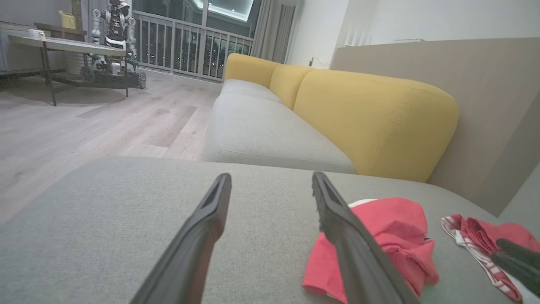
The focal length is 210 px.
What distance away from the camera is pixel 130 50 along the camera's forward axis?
86.77 inches

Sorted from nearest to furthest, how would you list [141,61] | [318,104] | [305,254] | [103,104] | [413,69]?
[305,254] < [413,69] < [318,104] < [103,104] < [141,61]

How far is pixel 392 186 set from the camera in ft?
1.789

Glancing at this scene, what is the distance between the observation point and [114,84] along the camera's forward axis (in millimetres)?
2042

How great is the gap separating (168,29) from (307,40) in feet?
6.799

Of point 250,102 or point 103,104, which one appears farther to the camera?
point 103,104

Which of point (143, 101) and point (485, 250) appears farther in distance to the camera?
point (143, 101)

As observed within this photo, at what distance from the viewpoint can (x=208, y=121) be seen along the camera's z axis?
180.6 centimetres

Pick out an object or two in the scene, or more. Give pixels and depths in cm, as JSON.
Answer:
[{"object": "table", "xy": [63, 46], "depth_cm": 131.6}, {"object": "garment", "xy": [388, 237], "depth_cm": 25.0}]

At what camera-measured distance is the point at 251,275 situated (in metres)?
0.233

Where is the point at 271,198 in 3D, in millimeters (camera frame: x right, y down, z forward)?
(5, 95, 373)

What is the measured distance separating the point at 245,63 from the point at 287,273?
2.516m

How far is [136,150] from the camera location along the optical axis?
112.1 centimetres

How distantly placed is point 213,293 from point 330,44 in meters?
1.969

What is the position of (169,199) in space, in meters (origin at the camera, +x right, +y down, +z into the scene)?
(-0.155, 0.083, 0.321)

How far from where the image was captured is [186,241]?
0.217 feet

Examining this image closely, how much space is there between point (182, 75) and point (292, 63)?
1717 mm

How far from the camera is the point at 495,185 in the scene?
24.89 inches
